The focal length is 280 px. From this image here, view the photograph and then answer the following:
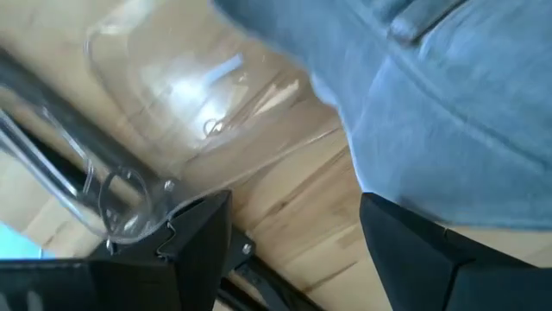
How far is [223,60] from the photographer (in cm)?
25.2

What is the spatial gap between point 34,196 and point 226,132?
236mm

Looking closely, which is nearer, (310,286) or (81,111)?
(81,111)

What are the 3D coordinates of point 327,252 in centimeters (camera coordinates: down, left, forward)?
(11.5, -6.0, 33.8)

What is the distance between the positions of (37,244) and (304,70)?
37.9 cm

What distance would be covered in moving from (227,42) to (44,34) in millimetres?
163

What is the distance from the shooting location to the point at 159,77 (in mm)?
259

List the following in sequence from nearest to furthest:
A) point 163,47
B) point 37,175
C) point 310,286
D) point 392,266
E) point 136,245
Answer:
point 136,245, point 392,266, point 163,47, point 37,175, point 310,286

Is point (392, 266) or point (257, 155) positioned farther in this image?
point (257, 155)

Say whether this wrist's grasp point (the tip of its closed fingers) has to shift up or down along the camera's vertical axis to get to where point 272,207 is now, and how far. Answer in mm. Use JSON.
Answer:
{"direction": "down", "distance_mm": 37}

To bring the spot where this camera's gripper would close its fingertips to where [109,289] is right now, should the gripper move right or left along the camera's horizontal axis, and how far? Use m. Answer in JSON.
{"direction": "left", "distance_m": 0.032}

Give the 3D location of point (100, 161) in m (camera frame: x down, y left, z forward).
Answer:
(0.004, 0.184, 0.287)

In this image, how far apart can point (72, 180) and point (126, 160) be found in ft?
0.216

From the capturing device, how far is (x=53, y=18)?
240 mm

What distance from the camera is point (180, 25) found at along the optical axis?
240 mm

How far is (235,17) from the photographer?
0.237 metres

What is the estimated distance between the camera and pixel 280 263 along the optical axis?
34.7 cm

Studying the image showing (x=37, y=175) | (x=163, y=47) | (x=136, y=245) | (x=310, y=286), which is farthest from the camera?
(x=310, y=286)

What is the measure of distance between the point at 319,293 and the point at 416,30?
318mm

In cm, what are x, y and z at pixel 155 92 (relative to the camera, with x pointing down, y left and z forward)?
(-6.2, 11.6, 26.5)

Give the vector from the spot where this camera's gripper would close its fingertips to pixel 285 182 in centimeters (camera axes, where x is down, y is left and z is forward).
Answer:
(0.8, 0.2, 19.3)

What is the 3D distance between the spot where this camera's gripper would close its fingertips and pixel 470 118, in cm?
17.1

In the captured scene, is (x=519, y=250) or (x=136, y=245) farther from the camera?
(x=519, y=250)

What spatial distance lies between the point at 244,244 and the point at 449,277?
0.260 metres

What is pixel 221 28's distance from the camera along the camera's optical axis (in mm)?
241

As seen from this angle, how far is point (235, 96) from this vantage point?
26.5cm

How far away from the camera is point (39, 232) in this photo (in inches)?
13.05
